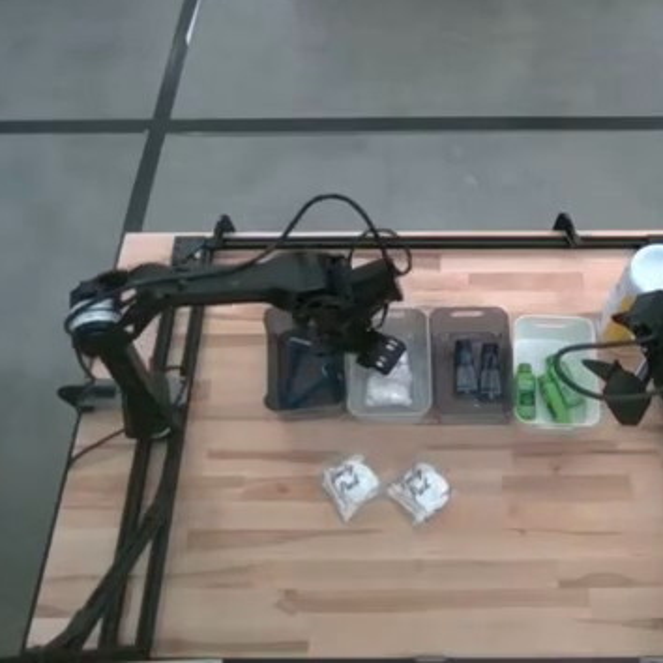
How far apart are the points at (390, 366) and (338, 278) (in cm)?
16.0
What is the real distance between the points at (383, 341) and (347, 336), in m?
0.053
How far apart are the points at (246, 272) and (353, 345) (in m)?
0.223
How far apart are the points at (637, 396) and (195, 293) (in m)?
0.518
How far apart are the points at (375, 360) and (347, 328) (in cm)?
6.2
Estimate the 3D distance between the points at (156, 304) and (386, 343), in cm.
32.6
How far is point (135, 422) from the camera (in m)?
0.921
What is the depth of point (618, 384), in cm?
66.2
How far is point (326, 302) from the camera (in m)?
0.760
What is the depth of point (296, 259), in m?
0.753
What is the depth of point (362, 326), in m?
0.894
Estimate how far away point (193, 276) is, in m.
0.703
